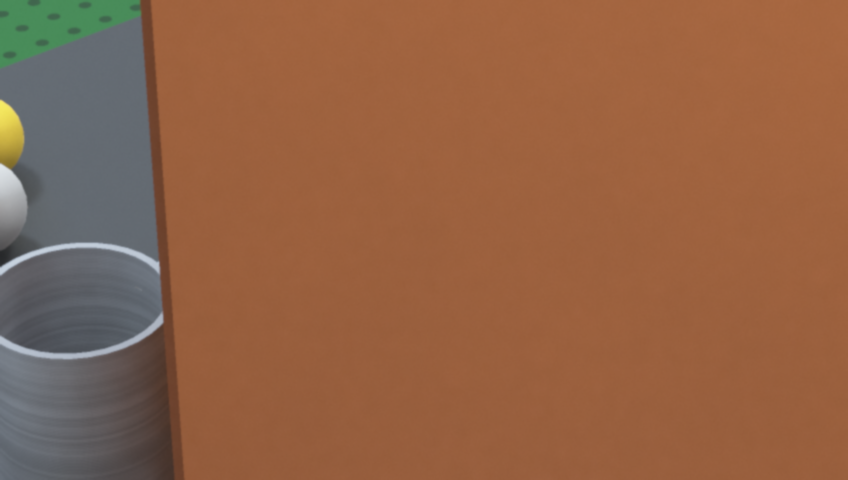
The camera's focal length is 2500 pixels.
- What's the range from the camera to the mug at pixel (85, 392)? In millimetres, please. Number only.
= 891
- Which one is less deep in the scene, pixel (114, 229) or pixel (367, 168)?
= pixel (367, 168)
- Depth estimate for pixel (403, 215), please. In millimetres, please. Number only.
= 622
- Am I right that pixel (134, 112) is closer to the camera than pixel (405, 42), or not? (Y/N)
= N
- How long would a straight line from the mug at pixel (85, 392) to pixel (367, 168) be? In millimetres, please. Number only.
= 306
